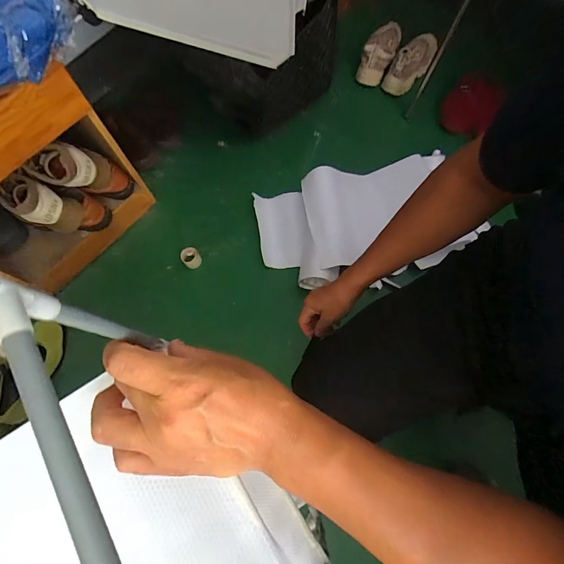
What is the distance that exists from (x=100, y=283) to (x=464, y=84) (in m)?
1.218

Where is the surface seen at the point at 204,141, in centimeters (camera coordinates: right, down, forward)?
(-25.8, -46.5, 110.8)

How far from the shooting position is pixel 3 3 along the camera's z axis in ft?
1.366

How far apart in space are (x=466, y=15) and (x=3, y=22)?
0.970 m

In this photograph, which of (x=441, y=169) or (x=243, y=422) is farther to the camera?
(x=441, y=169)

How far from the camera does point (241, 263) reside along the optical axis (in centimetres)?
91.9

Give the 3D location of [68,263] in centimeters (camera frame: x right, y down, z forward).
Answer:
(-58.7, -5.1, 91.9)

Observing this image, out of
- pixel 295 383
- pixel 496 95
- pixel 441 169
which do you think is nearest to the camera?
pixel 441 169

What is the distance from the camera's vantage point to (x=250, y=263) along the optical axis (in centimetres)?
92.0

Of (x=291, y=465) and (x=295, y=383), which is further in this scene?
(x=295, y=383)

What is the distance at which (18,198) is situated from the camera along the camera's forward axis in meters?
0.746

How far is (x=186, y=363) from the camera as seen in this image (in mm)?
229

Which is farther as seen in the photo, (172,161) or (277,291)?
(172,161)

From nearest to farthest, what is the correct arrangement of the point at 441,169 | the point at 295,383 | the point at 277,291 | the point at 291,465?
1. the point at 291,465
2. the point at 441,169
3. the point at 295,383
4. the point at 277,291

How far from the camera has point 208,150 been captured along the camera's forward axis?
1108mm

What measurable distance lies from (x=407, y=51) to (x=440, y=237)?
935mm

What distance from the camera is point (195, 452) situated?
225 mm

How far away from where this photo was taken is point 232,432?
0.746 feet

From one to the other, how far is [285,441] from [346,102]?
3.764ft

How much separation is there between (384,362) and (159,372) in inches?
16.76

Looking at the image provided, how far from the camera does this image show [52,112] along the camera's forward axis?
1.983 feet

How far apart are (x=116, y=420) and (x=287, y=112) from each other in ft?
3.599

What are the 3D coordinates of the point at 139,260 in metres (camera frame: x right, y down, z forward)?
(-0.434, -0.066, 1.018)
